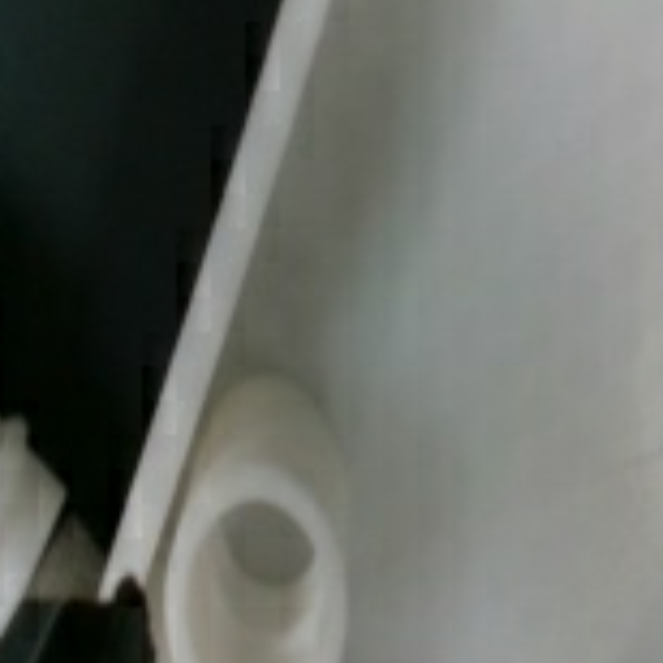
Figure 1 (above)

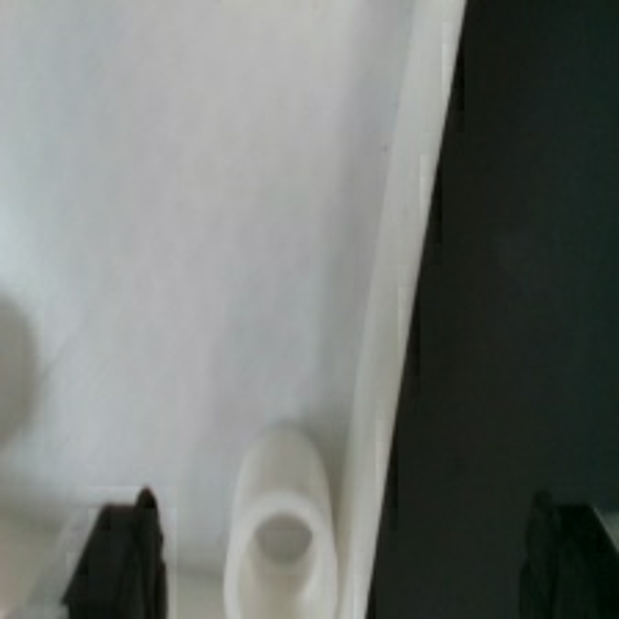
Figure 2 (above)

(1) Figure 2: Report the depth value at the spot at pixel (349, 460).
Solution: 14.6cm
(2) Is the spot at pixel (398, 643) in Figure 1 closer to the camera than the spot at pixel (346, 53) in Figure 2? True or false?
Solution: false
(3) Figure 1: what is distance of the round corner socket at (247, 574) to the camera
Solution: 15.1cm
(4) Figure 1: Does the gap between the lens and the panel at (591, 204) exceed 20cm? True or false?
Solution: false
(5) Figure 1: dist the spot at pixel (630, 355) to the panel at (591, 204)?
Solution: 2.2cm
